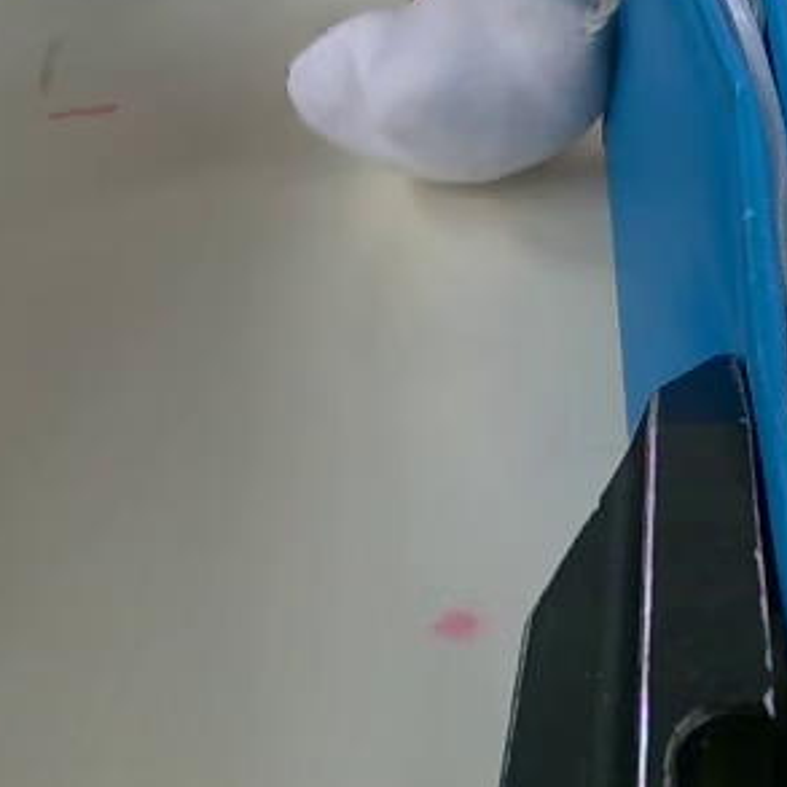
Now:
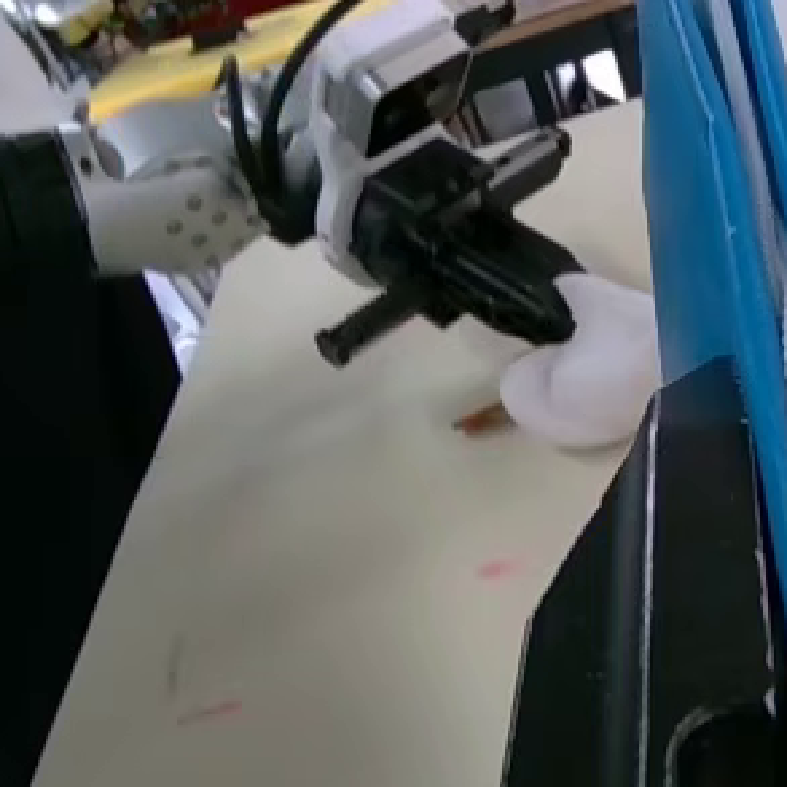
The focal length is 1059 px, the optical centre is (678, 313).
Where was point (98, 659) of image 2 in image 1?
out of view
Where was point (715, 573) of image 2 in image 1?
on the gripper
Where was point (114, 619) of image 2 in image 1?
out of view
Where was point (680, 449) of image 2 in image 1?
on the gripper
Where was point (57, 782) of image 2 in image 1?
out of view
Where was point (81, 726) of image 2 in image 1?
out of view
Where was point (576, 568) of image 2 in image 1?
on the gripper
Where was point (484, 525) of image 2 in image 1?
out of view
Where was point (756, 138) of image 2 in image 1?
on the gripper
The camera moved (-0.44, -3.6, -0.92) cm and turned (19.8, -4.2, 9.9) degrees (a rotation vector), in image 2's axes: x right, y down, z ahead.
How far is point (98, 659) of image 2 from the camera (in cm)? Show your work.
In image 1: out of view, so can't triangulate
Depth ≈ 30.6 cm
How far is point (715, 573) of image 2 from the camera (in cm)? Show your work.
In image 1: it moves with the camera, so can't triangulate
Depth ≈ 6.3 cm
